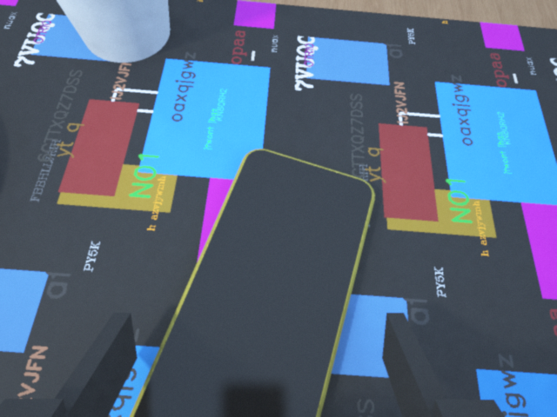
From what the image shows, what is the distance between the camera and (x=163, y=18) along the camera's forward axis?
0.818ft

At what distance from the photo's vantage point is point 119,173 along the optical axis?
22.3 cm

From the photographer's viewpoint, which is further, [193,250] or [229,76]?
[229,76]

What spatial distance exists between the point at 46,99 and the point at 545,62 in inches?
13.03

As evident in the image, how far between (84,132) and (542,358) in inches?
10.64

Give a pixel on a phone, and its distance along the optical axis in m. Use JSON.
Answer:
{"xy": [265, 296], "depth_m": 0.189}

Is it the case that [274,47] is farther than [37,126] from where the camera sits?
Yes

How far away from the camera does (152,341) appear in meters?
0.186

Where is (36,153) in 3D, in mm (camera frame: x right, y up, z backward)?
(-136, 31, -226)

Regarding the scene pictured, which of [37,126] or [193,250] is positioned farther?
[37,126]

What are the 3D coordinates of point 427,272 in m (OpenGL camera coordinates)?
(0.078, -0.033, -0.208)

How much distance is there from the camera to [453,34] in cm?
28.6

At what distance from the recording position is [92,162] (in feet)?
0.738

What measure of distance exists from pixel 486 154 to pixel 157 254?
20.0 cm

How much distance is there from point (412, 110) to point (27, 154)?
0.757ft

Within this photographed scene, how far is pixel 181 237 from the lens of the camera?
0.209 m

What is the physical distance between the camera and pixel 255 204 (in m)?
0.210

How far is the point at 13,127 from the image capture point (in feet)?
0.762
